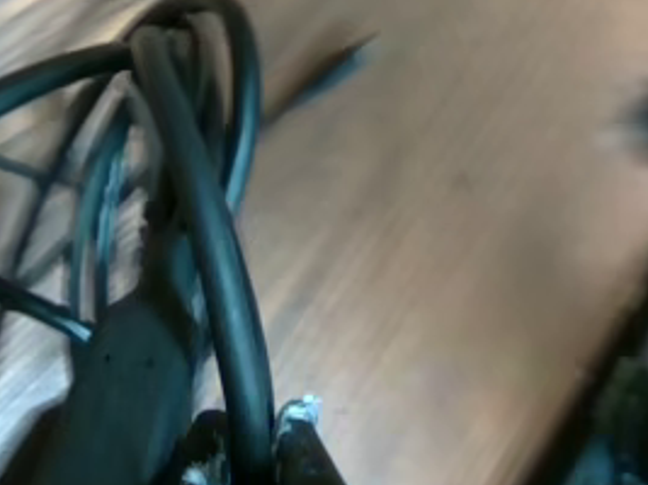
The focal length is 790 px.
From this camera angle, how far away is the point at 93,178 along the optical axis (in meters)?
0.273

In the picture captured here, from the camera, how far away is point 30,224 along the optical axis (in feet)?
0.887

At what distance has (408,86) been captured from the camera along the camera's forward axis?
385mm

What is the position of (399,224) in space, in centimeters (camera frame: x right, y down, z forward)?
(3.6, -0.9, 38.8)

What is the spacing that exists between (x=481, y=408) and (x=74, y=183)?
10.17 inches

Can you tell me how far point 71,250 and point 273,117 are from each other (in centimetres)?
10.5

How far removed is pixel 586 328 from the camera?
1.619 feet

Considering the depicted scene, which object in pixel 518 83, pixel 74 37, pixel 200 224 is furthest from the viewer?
pixel 518 83

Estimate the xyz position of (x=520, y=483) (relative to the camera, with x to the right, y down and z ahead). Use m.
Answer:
(0.108, 0.133, 0.459)

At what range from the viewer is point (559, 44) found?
1.513ft

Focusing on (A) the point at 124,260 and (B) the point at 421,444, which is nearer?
(A) the point at 124,260

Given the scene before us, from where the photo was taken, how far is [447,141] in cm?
40.5

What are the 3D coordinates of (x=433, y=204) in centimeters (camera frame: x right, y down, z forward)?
(5.4, -2.0, 40.2)

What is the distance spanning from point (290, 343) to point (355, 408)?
0.052 m

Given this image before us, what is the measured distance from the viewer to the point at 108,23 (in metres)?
0.282

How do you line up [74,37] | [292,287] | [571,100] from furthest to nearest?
[571,100] > [292,287] > [74,37]

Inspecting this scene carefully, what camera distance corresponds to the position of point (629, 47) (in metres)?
0.508

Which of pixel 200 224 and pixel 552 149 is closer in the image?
pixel 200 224

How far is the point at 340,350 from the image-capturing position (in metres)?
0.369

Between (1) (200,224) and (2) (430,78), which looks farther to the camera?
(2) (430,78)

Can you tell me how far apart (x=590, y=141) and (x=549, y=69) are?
0.059 metres

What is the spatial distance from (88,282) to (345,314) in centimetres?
13.2

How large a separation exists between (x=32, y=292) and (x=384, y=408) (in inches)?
7.30
